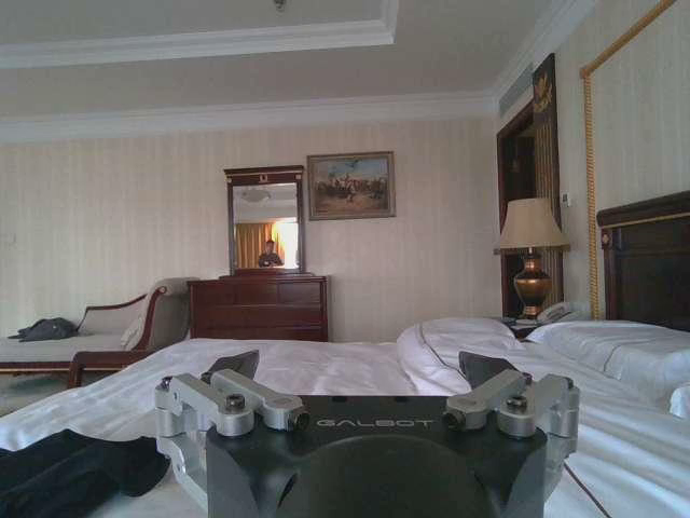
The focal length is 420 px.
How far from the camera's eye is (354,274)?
3.896 m

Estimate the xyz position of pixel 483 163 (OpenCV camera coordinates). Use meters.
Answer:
(1.304, -0.898, 3.837)

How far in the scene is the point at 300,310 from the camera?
11.345 feet

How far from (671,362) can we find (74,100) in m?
4.458

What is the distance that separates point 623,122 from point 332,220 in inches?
94.89

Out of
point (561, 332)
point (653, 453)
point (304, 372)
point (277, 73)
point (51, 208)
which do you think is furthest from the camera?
point (51, 208)

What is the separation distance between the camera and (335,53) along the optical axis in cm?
303.3

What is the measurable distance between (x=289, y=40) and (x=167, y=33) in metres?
0.845

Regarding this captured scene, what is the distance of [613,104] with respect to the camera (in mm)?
2046

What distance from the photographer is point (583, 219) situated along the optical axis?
7.701ft

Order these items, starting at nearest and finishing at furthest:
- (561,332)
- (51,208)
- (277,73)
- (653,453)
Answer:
(653,453), (561,332), (277,73), (51,208)

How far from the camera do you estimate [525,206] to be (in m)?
2.513

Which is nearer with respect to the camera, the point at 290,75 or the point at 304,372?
the point at 304,372

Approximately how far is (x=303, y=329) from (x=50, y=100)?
2987mm

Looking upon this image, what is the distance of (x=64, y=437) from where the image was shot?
779mm

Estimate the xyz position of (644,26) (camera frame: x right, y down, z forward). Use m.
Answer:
(1.315, -1.021, 1.817)

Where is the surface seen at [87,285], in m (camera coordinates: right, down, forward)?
(-2.423, 0.225, 4.025)

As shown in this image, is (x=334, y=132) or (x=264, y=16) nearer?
(x=264, y=16)

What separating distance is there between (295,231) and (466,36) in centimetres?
206.8

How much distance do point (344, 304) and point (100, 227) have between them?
8.035ft

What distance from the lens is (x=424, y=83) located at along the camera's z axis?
3.612 meters

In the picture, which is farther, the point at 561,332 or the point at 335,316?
the point at 335,316

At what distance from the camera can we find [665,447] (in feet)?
2.249
